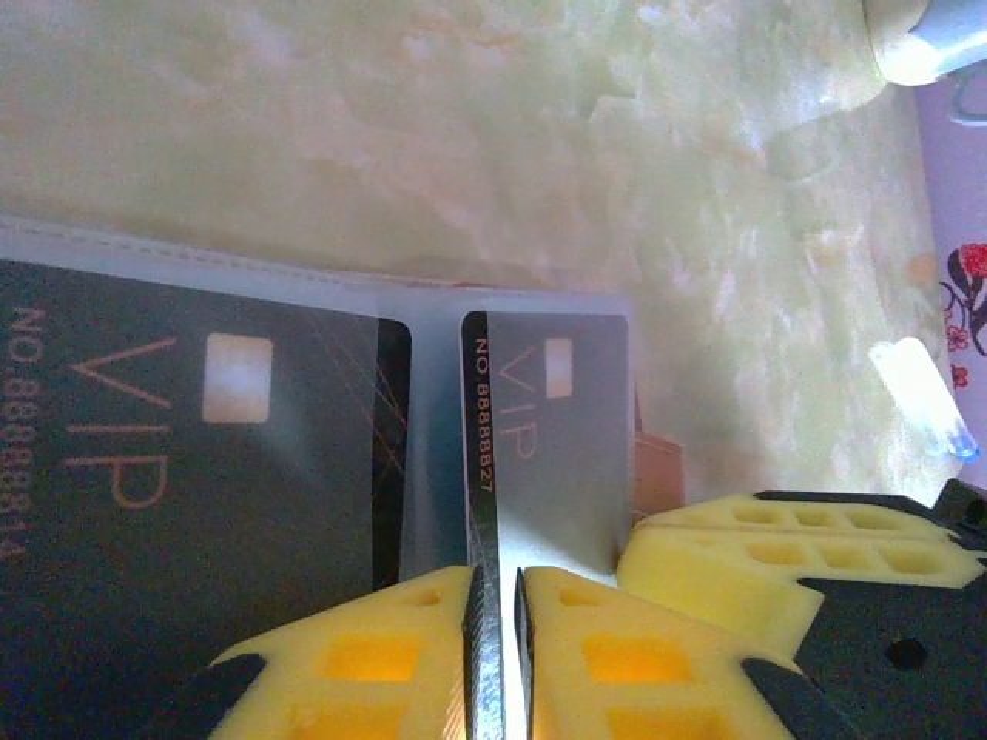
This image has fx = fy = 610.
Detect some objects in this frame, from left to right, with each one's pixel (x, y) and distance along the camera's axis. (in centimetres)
- black VIP card: [187, 475]; 7.2 cm
- black VIP card: [548, 407]; 11.6 cm

